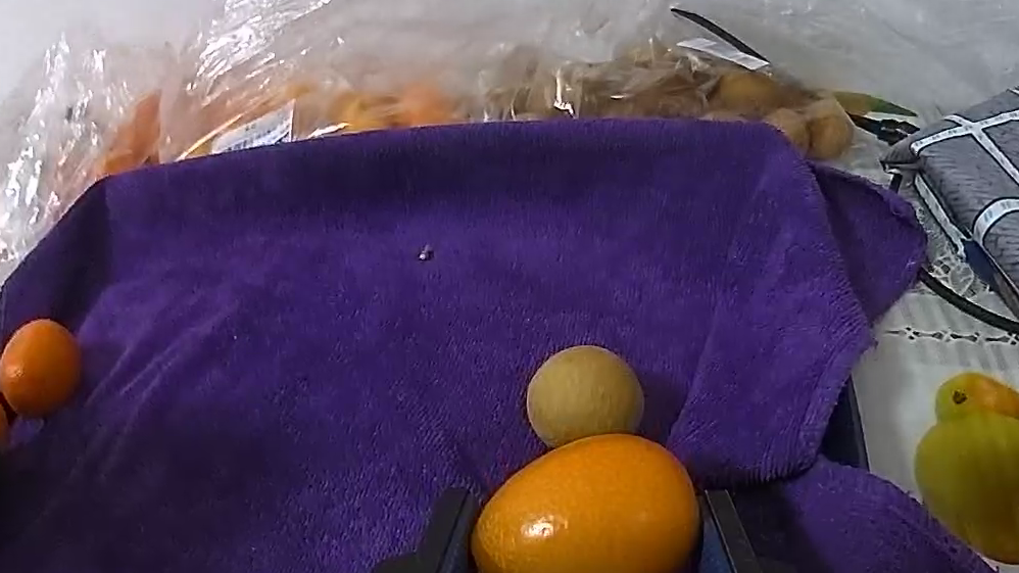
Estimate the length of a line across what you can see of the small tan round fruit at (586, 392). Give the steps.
True size ≈ 2.7 cm
Endpoints: (526, 404), (638, 382)
Size in pixels = √((638 − 526)² + (404 − 382)²) = 114 px
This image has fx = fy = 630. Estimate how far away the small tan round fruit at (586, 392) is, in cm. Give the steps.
Distance = focal length × true size ÷ size in pixels = 630 × 2.7 ÷ 114 = 14.9 cm
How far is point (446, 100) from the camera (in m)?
0.262
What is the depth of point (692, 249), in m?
0.204
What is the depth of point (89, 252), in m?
0.231
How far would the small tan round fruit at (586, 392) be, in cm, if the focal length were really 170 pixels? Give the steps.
Distance = focal length × true size ÷ size in pixels = 170 × 2.7 ÷ 114 = 4.0 cm
